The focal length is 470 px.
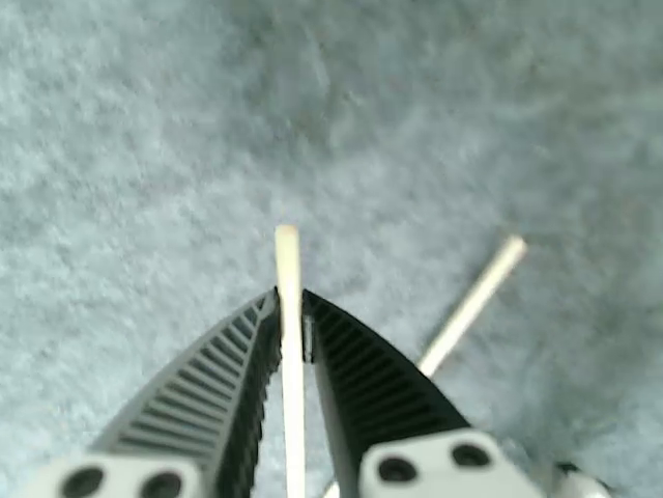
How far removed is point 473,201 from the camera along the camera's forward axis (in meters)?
0.15

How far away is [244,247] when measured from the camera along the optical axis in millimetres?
155

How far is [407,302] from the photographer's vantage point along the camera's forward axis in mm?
175

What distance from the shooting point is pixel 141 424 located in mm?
83

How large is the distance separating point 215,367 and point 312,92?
0.08 metres

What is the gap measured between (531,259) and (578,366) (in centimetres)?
6.7

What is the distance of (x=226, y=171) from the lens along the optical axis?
14.0 cm

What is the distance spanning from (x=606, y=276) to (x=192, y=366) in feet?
0.50

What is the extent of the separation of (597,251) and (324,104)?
112 millimetres

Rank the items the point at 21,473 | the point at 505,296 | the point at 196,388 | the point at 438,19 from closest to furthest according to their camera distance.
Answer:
the point at 196,388 < the point at 438,19 < the point at 505,296 < the point at 21,473

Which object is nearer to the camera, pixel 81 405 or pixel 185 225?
pixel 185 225

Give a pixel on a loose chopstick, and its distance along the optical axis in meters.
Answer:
(470, 304), 0.175 meters

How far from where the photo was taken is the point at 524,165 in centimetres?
14.6

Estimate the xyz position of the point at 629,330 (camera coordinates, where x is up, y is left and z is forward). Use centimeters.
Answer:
(-3.3, -12.2, 19.1)

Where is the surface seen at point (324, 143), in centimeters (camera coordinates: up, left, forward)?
(3.1, 0.2, 13.7)

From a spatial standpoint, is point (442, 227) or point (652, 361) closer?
point (442, 227)

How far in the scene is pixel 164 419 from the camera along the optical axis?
0.09 meters

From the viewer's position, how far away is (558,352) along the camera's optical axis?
196 millimetres
